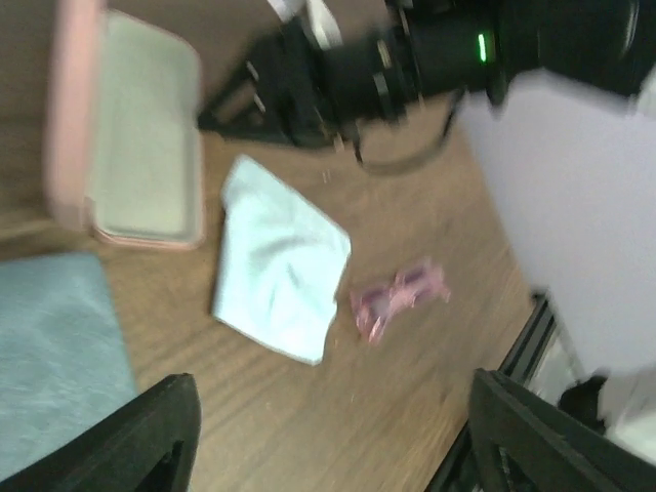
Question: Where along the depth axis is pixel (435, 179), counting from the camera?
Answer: 540 millimetres from the camera.

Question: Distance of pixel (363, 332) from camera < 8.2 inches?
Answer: No

